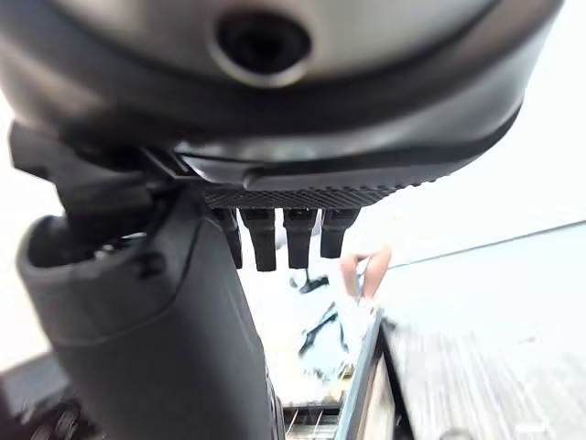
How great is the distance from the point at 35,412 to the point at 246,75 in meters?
0.366

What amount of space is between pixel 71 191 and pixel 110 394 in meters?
0.042

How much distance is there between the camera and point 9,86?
0.142 feet

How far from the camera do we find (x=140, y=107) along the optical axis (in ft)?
0.154

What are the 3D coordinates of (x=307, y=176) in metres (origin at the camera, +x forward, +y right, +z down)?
(0.063, 0.003, -0.012)

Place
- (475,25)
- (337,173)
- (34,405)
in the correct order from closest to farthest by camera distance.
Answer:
1. (475,25)
2. (337,173)
3. (34,405)

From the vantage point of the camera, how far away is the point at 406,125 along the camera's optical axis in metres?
0.055

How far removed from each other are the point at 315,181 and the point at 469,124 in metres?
0.034

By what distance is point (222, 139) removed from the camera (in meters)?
0.053

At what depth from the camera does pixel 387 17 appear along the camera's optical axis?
0.135ft

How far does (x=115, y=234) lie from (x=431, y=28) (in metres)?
0.066

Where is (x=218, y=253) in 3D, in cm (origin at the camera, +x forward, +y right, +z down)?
(6.5, -1.7, 0.5)

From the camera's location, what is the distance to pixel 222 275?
65mm

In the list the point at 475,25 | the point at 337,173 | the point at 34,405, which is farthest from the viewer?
the point at 34,405

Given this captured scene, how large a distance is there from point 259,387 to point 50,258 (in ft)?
0.187

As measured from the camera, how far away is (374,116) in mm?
53

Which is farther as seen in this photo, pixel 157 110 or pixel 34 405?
pixel 34 405

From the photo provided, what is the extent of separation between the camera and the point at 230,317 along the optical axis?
65 millimetres

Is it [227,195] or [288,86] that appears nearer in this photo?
[288,86]

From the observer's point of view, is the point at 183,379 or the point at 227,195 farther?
the point at 227,195

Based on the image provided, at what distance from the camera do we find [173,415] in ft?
0.198

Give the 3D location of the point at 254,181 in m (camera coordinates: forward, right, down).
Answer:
(0.063, -0.009, -0.011)

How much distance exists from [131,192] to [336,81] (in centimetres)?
4.4
